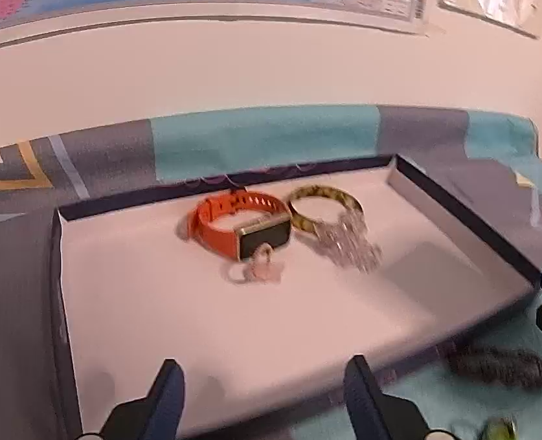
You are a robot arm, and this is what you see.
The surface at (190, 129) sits 36 centimeters from the camera.
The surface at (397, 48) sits 42 centimeters from the camera.
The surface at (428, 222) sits 32 centimeters from the camera.
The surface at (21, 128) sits 30 centimeters from the camera.
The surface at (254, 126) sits 38 centimeters from the camera.
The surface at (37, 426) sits 15 centimeters from the camera.
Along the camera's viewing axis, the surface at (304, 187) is 33 centimeters out.
